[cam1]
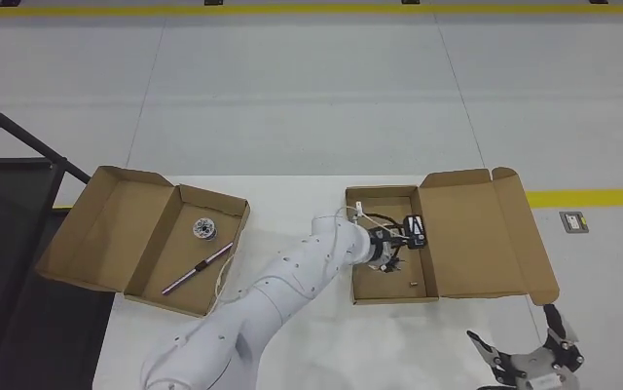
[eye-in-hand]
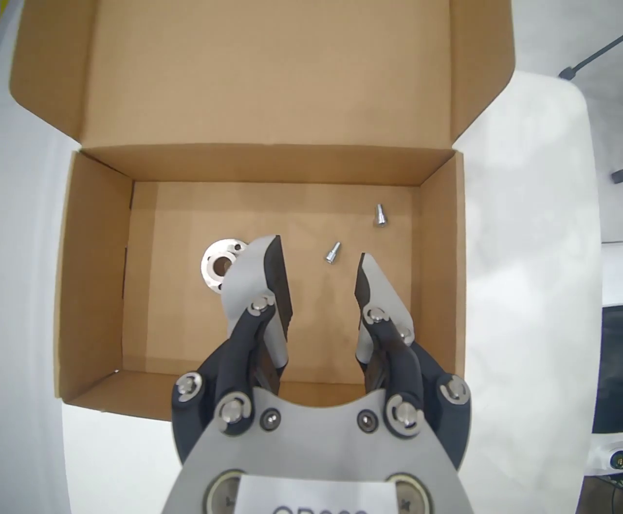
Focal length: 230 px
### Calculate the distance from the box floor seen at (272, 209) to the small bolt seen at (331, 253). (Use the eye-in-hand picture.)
About 7.4 centimetres.

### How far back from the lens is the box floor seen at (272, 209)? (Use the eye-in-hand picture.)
About 23.4 centimetres.

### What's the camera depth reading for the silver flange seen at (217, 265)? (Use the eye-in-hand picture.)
About 22.4 centimetres.

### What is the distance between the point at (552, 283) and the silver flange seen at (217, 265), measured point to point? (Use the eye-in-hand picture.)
About 33.5 centimetres.

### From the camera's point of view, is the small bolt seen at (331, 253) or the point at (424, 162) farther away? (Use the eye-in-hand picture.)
The small bolt seen at (331, 253).

